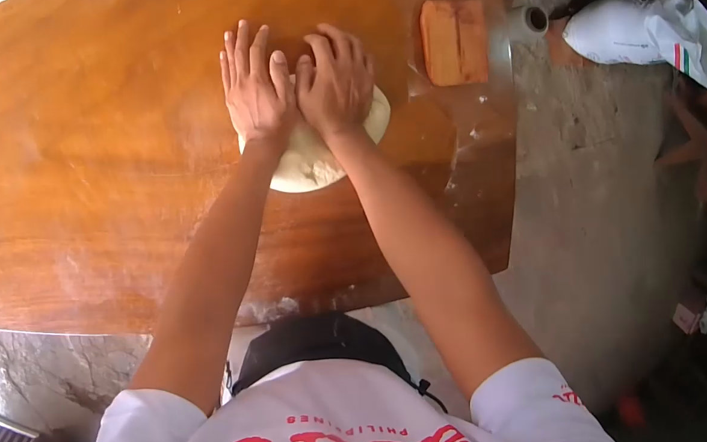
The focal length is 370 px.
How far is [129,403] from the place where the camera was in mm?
218

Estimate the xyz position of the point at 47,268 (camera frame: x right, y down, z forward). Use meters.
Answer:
(-0.556, 0.112, 0.513)

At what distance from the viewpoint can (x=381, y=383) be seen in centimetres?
34.8

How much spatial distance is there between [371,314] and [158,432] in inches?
19.38

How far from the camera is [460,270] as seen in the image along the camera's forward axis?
353 millimetres

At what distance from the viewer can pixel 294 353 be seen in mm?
526

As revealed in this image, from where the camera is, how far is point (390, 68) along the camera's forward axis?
521 mm

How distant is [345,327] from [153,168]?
37.8cm

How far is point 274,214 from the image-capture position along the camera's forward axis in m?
0.573

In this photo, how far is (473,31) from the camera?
50.6 cm

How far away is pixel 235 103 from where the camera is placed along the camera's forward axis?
0.442 metres

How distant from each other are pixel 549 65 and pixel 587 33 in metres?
0.243

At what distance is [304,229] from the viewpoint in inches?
23.23

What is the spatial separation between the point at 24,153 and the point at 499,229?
0.868 metres

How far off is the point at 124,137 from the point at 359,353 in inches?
18.99

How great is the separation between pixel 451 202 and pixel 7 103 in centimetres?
79.5

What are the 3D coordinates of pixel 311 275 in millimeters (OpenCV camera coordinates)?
(-69, 92, 624)

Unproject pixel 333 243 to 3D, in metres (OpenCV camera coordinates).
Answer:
(-0.032, 0.037, 0.610)

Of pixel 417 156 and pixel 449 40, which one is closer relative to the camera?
pixel 449 40
